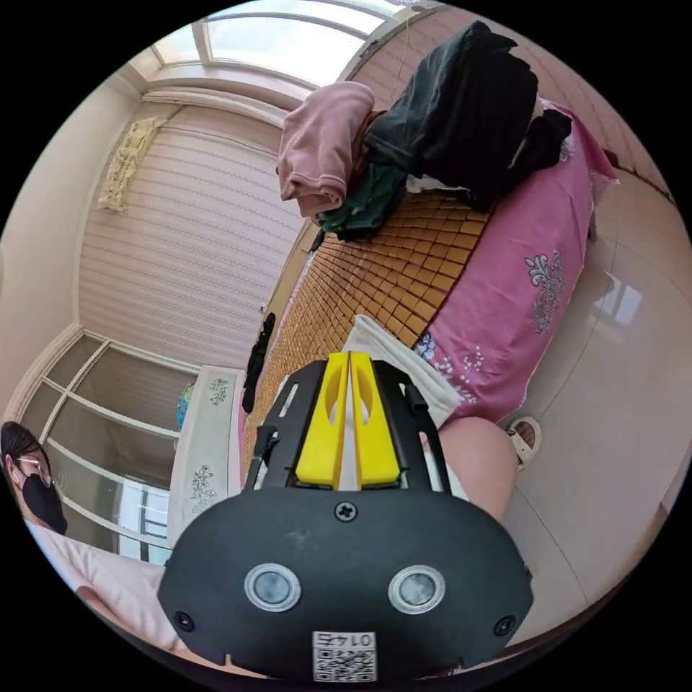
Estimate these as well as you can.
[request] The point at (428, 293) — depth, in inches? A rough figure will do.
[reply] The camera is 10 inches from the point at (428, 293).
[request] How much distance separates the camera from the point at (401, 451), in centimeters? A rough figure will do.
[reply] Approximately 6 centimeters.
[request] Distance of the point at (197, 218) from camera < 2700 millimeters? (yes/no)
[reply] yes
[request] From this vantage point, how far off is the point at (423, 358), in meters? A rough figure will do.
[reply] The depth is 0.25 meters.
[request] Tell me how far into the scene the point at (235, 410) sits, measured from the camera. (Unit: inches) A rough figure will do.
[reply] That's 61 inches.
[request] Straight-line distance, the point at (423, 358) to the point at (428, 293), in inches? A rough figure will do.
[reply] 4 inches or so.
